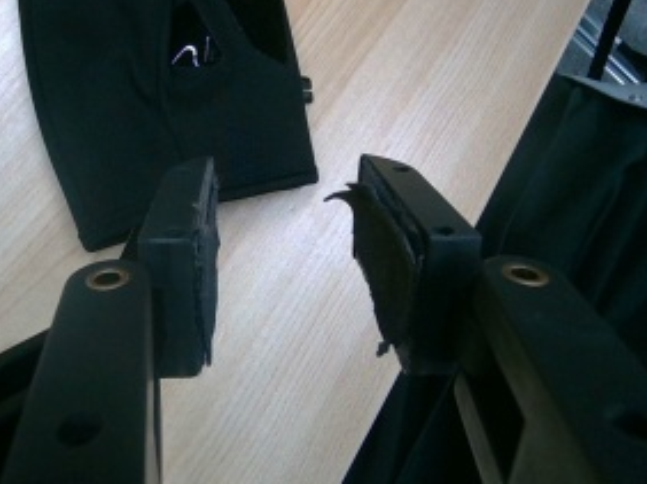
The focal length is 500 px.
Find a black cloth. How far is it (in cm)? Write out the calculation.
Location: (145, 108)
Endpoints: (32, 96), (290, 39)
Apparent span = sqrt((290 - 32)^2 + (96 - 39)^2) = 264 px
Real span: about 9.9 cm
Distance = focal length * real span / apparent span = 500 * 9.9 / 264 = 18.8 cm
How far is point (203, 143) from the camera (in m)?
0.181
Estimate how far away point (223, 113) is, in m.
0.184
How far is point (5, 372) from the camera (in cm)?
7.0
